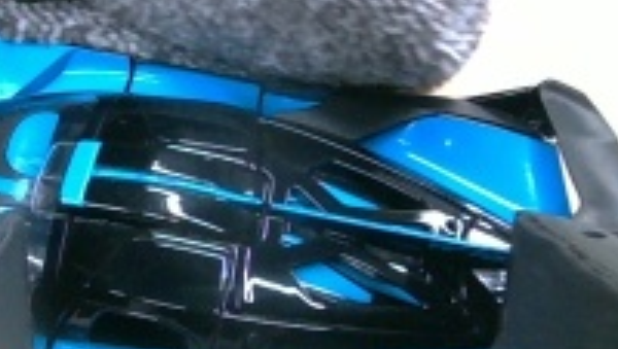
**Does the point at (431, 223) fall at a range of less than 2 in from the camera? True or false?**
False

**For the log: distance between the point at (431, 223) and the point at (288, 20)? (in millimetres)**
About 41 mm

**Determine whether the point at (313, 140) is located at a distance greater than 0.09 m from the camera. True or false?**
True

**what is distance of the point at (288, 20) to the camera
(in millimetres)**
About 114 mm

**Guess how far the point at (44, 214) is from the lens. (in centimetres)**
About 9.1 cm

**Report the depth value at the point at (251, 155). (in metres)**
About 0.103 m

